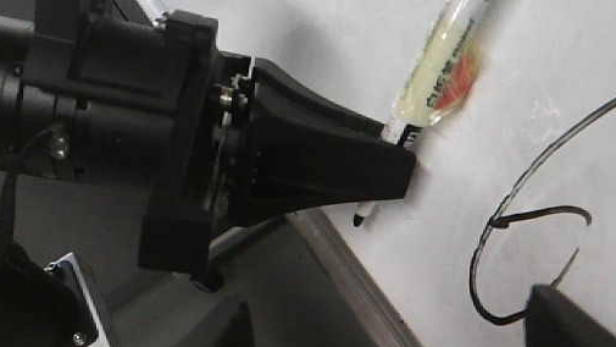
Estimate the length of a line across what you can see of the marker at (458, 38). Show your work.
True size ≈ 2.2 cm
Edge pixels: (433, 26), (480, 49)
Apparent size = sqrt((480 - 433)^2 + (49 - 26)^2) = 52 px
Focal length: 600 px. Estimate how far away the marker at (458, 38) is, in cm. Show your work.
Depth = focal length * true size / apparent size = 600 * 2.2 / 52 = 25.4 cm
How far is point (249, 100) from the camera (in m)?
0.220
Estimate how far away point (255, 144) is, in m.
0.215
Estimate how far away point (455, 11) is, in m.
0.236
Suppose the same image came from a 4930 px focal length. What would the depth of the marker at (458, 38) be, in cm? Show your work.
Depth = focal length * true size / apparent size = 4930 * 2.2 / 52 = 208.6 cm
